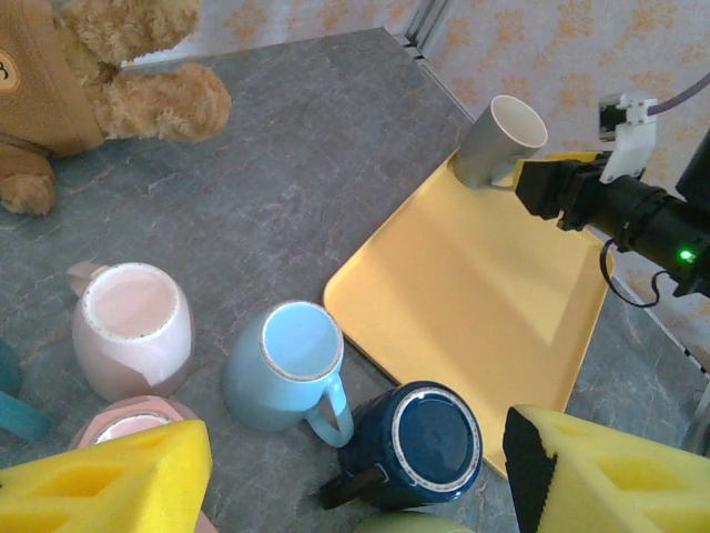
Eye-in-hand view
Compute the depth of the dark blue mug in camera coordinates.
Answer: 30.7 cm
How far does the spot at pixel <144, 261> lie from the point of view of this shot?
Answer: 38.2 cm
